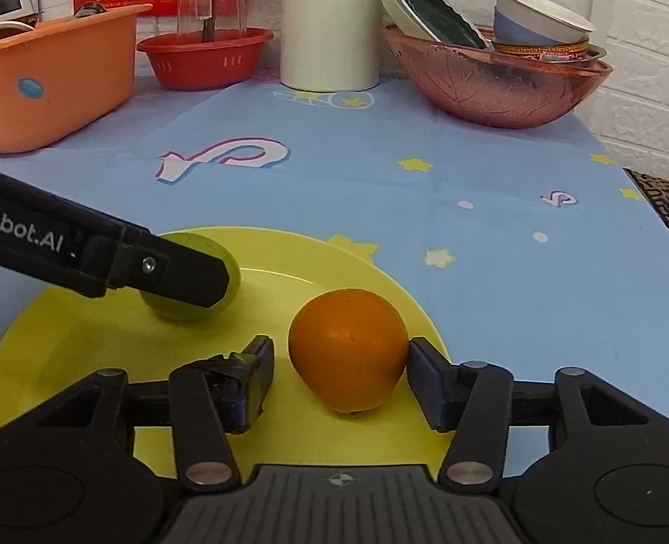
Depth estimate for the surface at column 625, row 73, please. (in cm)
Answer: Approx. 49.0 centimeters
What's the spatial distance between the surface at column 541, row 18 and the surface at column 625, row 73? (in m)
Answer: Approx. 0.262 meters
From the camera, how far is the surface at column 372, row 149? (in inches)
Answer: Approx. 14.1 inches
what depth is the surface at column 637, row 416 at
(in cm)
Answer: Approx. 6.6 centimeters
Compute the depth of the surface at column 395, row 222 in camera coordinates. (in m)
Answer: Approx. 0.265 meters
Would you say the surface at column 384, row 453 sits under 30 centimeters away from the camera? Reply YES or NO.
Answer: YES
